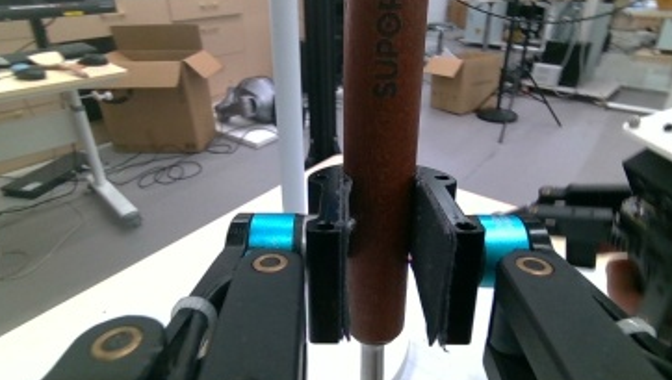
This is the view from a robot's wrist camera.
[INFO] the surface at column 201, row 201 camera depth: 6.0 ft
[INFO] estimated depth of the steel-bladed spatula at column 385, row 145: 0.3 ft
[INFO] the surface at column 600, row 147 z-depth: 7.7 ft
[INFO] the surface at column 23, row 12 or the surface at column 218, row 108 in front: The surface at column 23, row 12
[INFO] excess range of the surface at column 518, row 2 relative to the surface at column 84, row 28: 3.7 ft
